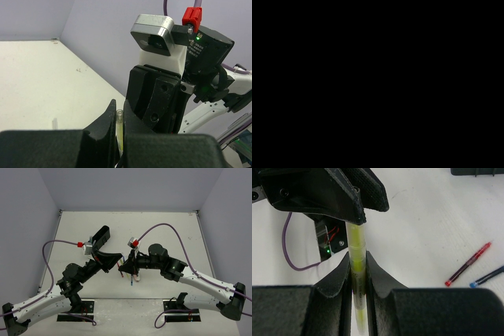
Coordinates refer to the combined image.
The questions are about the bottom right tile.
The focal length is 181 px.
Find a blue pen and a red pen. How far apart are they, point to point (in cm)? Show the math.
Blue pen: at (488, 277), depth ≈ 31.8 cm
Red pen: at (467, 263), depth ≈ 34.0 cm
Difference in the image plane ≈ 3.2 cm
Depth difference = 34.0 − 31.8 = 2.2 cm
Total distance = √(difference in the image plane² + depth difference²) = √(3.2² + 2.2²) = 3.9 cm
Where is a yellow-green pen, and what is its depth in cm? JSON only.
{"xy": [357, 254], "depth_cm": 10.3}
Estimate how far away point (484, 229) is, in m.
0.36
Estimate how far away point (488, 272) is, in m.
0.33
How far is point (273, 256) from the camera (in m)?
0.59
